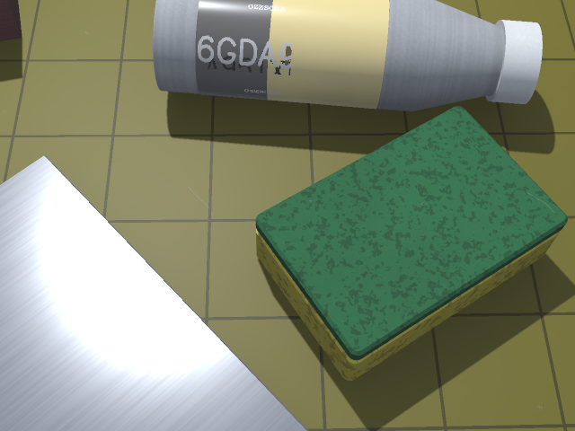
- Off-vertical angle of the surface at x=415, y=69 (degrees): 33
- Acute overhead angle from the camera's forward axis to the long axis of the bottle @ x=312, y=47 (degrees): 88
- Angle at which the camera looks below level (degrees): 60
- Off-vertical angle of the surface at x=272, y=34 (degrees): 54
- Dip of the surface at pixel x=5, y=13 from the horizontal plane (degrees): 90
